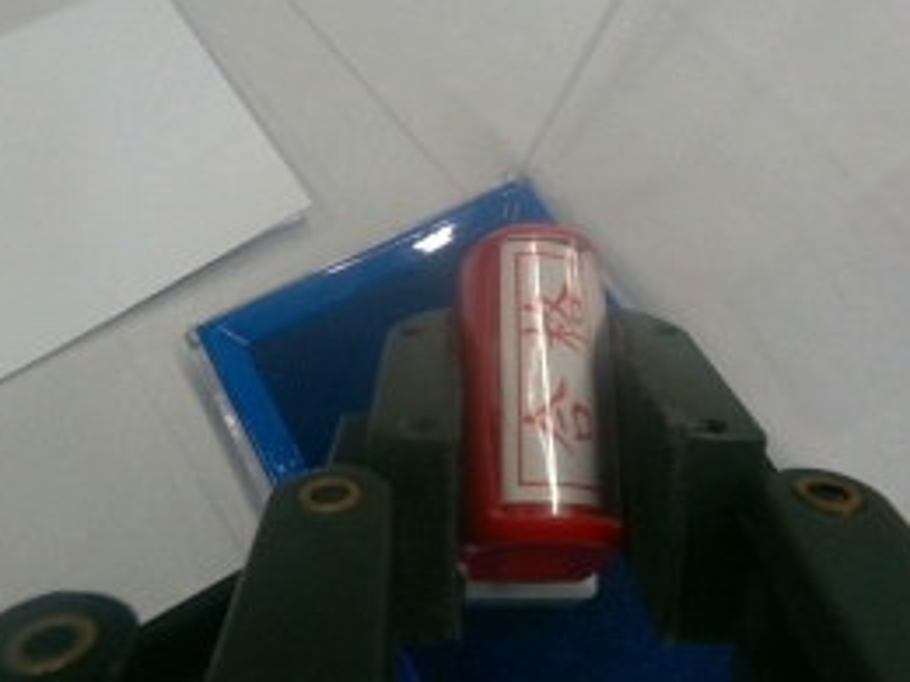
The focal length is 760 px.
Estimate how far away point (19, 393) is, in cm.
16.9
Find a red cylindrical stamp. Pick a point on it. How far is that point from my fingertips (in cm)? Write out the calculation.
Where the fingertips would meet: at (524, 375), depth ≈ 11.2 cm
Red cylindrical stamp: at (540, 522), depth ≈ 8.4 cm
Forward = object depth - fingertip depth = 8.4 - 11.2 = -2.8 cm
Right of the fingertips ≈ 0.0 cm
Down from the fingertips ≈ 1.5 cm
Total distance = √(forward² + right² + down²) = √((-2.8)² + 0.0² + 1.5²) = 3.2 cm
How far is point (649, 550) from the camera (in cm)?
8.0
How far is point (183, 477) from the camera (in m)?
0.162
